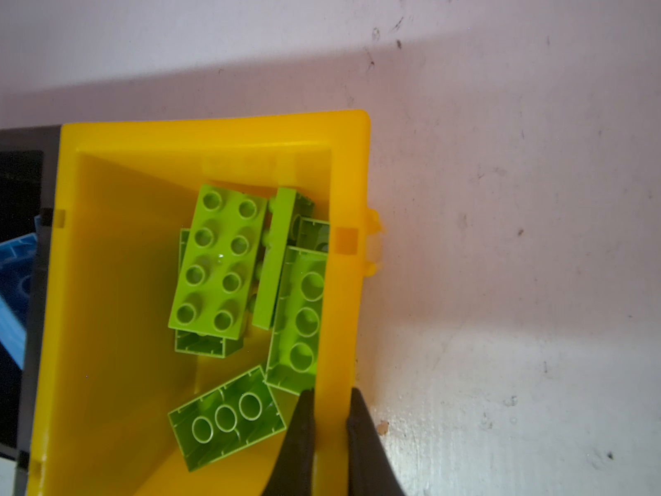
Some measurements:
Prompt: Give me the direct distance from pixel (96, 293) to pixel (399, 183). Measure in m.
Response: Best guess: 0.150 m.

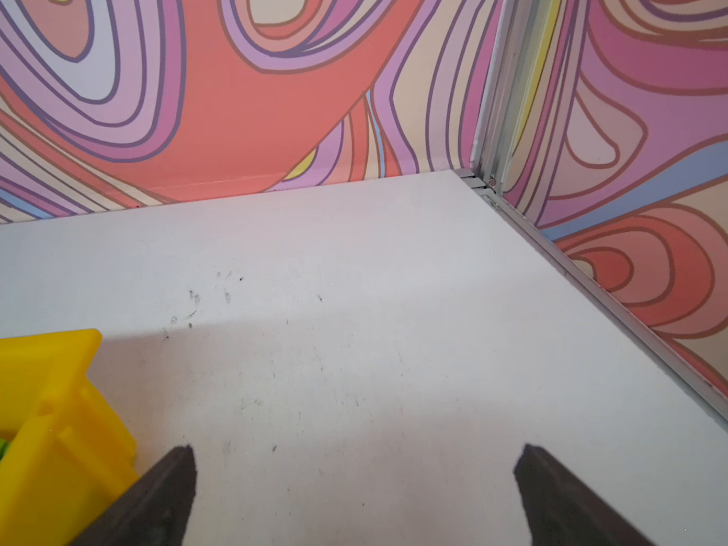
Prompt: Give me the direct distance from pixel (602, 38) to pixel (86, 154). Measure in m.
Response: Best guess: 0.526 m.

